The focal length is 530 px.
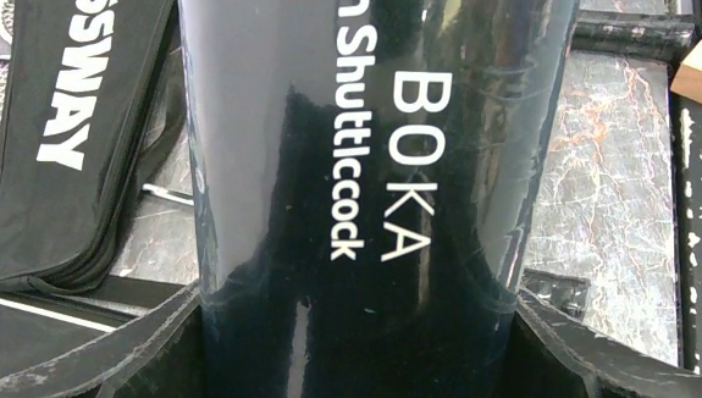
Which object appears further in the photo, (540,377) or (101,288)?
(101,288)

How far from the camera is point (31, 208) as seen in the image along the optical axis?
375mm

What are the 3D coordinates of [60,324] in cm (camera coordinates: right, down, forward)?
(-17.8, 7.7, 32.4)

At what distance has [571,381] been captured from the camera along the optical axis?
0.083m

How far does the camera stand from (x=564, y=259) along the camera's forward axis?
294 millimetres

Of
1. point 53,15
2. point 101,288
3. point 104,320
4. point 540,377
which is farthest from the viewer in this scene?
point 53,15

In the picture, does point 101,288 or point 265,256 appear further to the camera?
point 101,288

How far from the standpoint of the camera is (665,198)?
0.301 m

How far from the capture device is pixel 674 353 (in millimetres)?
256

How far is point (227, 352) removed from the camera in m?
0.097

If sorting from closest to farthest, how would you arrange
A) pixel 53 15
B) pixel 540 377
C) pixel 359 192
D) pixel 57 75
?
pixel 359 192
pixel 540 377
pixel 57 75
pixel 53 15

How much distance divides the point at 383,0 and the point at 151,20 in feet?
1.502

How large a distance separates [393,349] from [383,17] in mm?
52

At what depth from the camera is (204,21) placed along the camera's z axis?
0.079m

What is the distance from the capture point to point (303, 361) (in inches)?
3.47

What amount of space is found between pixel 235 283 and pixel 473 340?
42mm

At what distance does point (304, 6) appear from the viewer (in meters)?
0.070

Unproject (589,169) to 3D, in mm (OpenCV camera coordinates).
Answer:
(147, -18, 322)

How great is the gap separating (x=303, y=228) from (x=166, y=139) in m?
0.356

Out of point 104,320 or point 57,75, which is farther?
point 57,75

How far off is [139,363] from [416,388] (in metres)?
0.046

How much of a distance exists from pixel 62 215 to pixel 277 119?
340mm

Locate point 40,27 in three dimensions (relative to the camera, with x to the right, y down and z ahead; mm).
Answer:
(-285, -157, 491)
